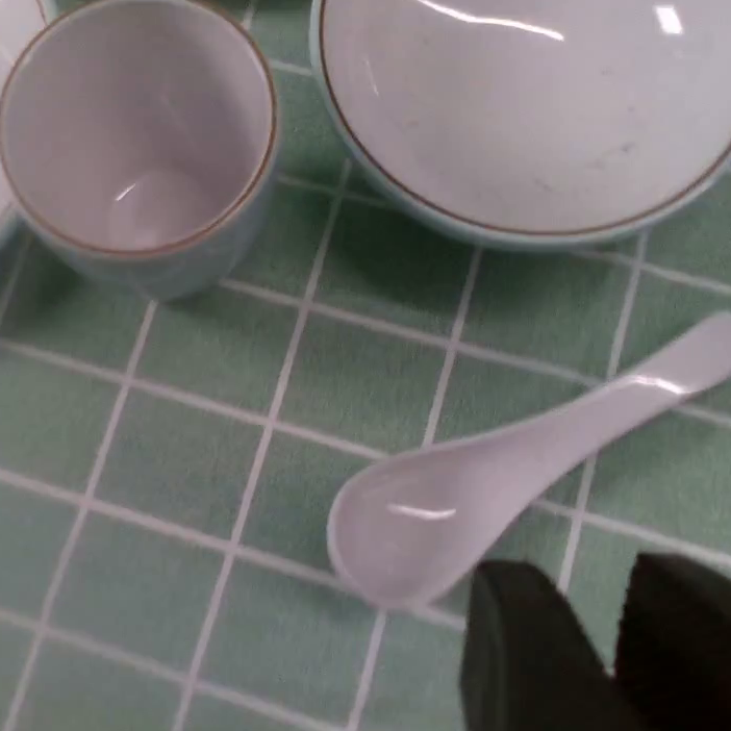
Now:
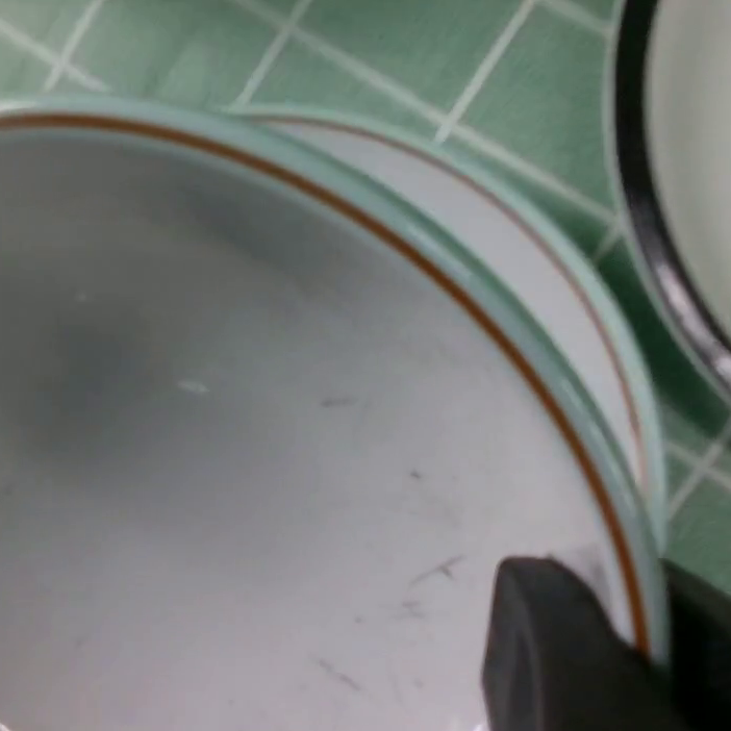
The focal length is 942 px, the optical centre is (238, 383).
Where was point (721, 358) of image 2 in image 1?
out of view
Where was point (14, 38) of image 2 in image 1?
out of view
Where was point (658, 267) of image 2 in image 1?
out of view
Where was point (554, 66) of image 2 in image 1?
out of view
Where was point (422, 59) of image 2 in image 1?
out of view
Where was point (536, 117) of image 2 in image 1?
out of view
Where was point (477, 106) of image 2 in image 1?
out of view
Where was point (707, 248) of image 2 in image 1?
out of view
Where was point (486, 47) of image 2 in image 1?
out of view
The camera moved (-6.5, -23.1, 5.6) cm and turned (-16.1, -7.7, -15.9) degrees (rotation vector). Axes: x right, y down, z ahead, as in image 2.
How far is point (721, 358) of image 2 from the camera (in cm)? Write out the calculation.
Same point in image 1: out of view, so can't triangulate
Depth by eye ~ 20.5 cm
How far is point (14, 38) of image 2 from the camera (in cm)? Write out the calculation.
Same point in image 1: out of view, so can't triangulate
Depth by eye ~ 25.7 cm
